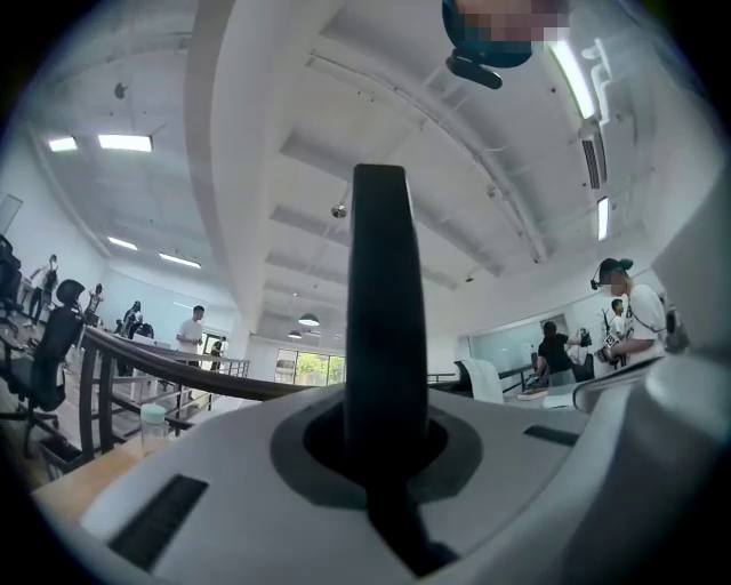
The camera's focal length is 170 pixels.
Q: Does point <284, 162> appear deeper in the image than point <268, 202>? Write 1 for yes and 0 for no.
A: 0
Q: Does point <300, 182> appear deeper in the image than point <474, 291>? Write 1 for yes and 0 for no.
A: 0
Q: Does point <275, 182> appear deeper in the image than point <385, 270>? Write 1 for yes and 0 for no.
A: 1
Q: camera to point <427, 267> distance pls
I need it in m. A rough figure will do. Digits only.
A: 4.3
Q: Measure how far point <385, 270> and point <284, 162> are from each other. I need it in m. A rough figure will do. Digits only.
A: 3.0
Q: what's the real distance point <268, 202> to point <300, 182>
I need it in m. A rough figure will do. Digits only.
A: 0.8
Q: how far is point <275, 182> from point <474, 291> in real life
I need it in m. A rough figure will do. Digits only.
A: 5.6
